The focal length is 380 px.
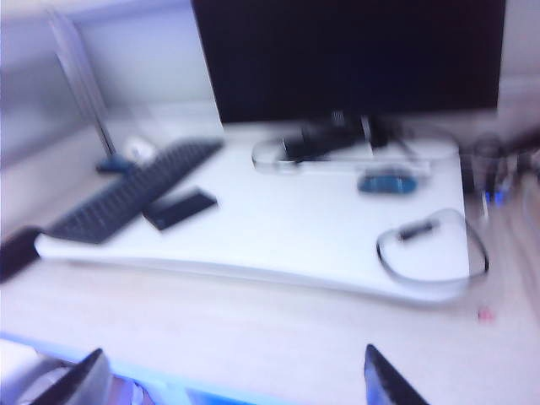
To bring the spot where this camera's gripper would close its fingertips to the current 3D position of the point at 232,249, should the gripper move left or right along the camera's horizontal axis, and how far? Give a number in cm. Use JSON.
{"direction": "left", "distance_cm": 5.5}

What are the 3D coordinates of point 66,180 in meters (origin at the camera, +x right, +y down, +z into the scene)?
(-0.552, -0.054, 1.021)

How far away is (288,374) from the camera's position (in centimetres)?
44.8

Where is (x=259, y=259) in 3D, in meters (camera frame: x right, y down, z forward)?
(-0.022, 0.083, 0.549)

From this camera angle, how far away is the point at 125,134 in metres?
1.107

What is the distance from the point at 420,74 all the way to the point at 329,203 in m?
0.268

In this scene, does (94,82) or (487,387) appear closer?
(487,387)

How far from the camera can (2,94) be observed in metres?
0.889

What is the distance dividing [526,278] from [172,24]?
2.836 feet

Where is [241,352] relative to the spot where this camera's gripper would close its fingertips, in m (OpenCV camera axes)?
(-0.033, 0.153, 0.390)

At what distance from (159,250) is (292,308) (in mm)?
237

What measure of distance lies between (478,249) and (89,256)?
24.41 inches

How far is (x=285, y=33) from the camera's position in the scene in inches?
27.81

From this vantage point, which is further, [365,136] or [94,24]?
[94,24]

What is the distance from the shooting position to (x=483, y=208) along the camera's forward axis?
25.70 inches

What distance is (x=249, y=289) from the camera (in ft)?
1.910

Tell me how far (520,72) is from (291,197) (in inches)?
19.32

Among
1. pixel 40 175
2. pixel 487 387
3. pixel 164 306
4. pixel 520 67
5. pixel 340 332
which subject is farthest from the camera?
pixel 40 175

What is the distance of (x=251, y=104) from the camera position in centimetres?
81.1

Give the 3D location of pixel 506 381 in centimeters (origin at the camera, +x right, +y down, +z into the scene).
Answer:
(23.8, 18.6, 39.4)

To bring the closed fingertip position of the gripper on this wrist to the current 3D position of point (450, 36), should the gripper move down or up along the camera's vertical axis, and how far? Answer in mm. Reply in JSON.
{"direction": "up", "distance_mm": 297}

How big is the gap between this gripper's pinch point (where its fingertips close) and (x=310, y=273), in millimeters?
419

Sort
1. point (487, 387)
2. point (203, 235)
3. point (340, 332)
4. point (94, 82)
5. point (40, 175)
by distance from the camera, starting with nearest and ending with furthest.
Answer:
point (487, 387) < point (340, 332) < point (203, 235) < point (40, 175) < point (94, 82)

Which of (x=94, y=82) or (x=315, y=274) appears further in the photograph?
(x=94, y=82)

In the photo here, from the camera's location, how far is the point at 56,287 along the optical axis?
672 mm

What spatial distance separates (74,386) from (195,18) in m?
0.799

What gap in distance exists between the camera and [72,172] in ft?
3.413
